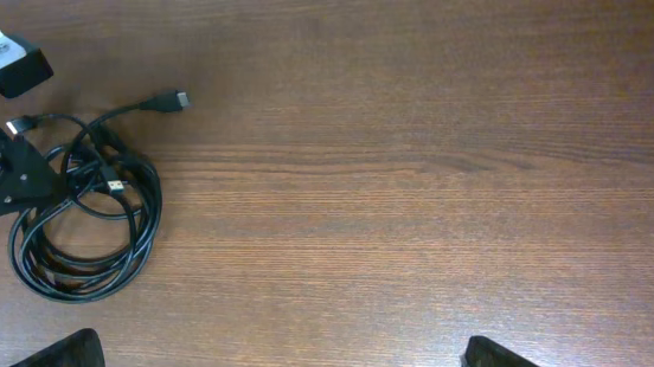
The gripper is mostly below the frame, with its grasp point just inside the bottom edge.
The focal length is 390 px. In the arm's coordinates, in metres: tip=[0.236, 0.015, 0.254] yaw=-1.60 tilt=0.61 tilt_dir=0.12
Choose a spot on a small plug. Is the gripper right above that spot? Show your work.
Small plug: pixel (168, 102)
Spot straight below the gripper: (317, 300)
Gap right in the image ≈ -0.150 m
Gap up in the image ≈ 0.196 m
Image right, in the arm's axes = (cos(yaw), sin(yaw)) = (cos(-1.60), sin(-1.60)) = (-0.029, -1.000)
Image up, in the arm's axes = (-sin(yaw), cos(yaw)) = (1.000, -0.029)
Move = gap right × image right + gap up × image up = -0.150 × (-0.029, -1.000) + 0.196 × (1.000, -0.029) = (0.200, 0.144) m
Target = tip + move = (0.236, 0.015) + (0.200, 0.144) = (0.436, 0.159) m
Distance to move = √(0.200² + 0.144²) = 0.246 m
Lined up (within 0.02 m)? 0.246 ≥ 0.02, so no
